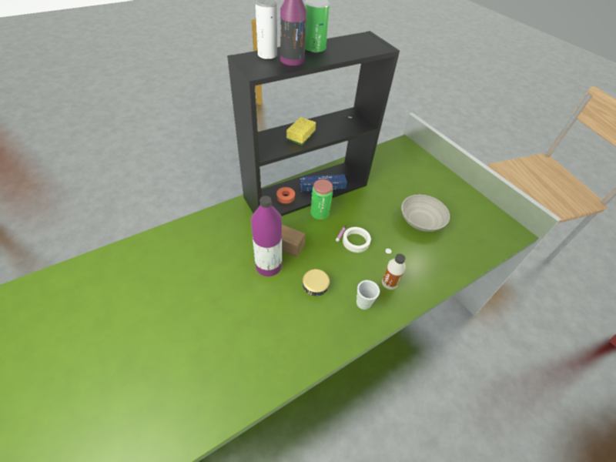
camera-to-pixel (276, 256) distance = 109.8 centimetres
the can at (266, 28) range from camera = 91.2 centimetres
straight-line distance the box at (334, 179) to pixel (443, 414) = 109.0 centimetres
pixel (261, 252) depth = 106.9 centimetres
